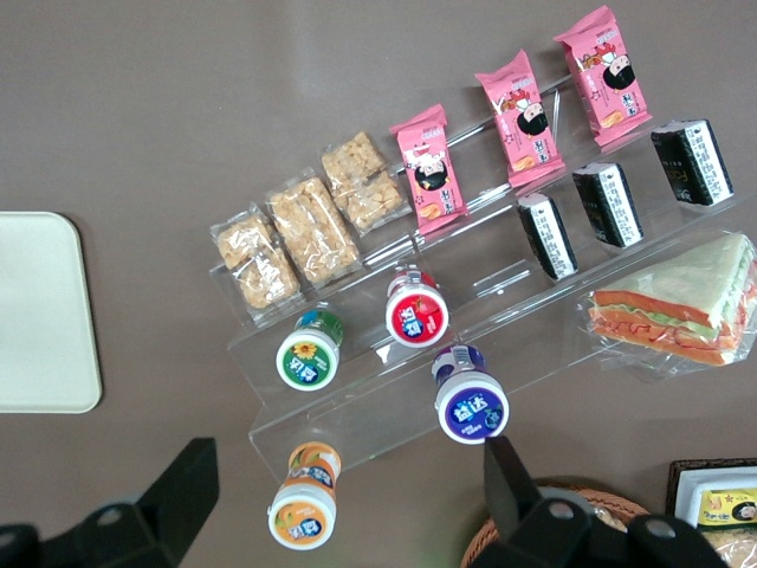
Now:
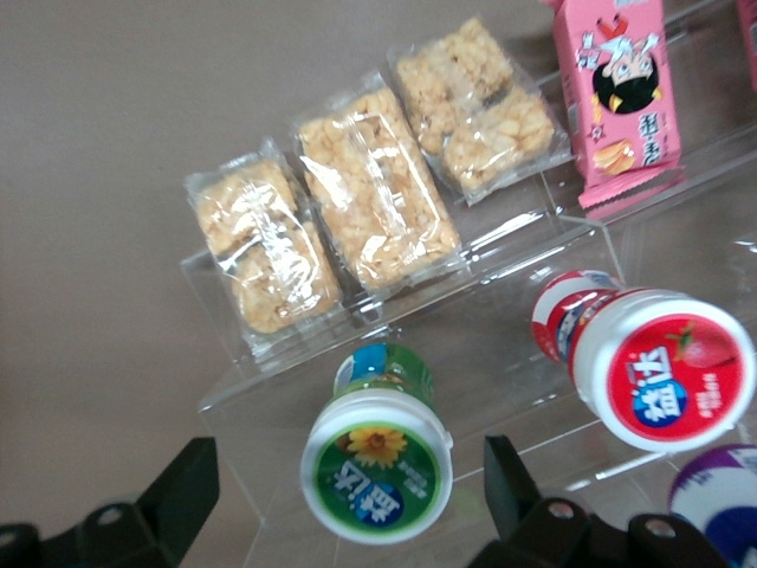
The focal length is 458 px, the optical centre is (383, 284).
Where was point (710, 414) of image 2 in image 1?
[432, 332]
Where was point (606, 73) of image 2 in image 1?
[421, 171]
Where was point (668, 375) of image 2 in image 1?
[414, 317]
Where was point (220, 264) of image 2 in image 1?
[233, 273]
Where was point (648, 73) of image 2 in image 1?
[442, 170]
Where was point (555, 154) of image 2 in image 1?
[402, 209]
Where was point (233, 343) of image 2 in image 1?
[241, 314]
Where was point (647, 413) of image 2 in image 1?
[408, 332]
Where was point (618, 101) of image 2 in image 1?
[428, 184]
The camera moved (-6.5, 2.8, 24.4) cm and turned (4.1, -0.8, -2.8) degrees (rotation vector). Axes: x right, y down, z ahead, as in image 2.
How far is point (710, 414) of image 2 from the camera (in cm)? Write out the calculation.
In image 1: (432, 332)
Lens distortion: small
Without the rotation = (432, 332) rotated by (-4.1, 0.8, 2.8) degrees = (436, 368)
Shift in x = 436 - 710 = -274 px
Pixels from centre = 436 - 383 = 53 px
Depth = (focal length * move right - pixels from centre * move ahead) / shift = (458 * (-6.5) - 53 * 24.4) / (-274) = (-2977 - 1293.2) / (-274) = -4270.2 / (-274) = 15.6 cm
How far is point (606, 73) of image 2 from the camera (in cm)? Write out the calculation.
In image 1: (421, 171)
Lens distortion: small
Without the rotation = (421, 171) rotated by (-4.1, 0.8, 2.8) degrees = (431, 207)
Shift in x = 431 - 606 = -175 px
Pixels from centre = 431 - 383 = 48 px
Depth = (focal length * move right - pixels from centre * move ahead) / shift = (458 * (-6.5) - 48 * 24.4) / (-175) = (-2977 - 1171.2) / (-175) = -4148.2 / (-175) = 23.7 cm
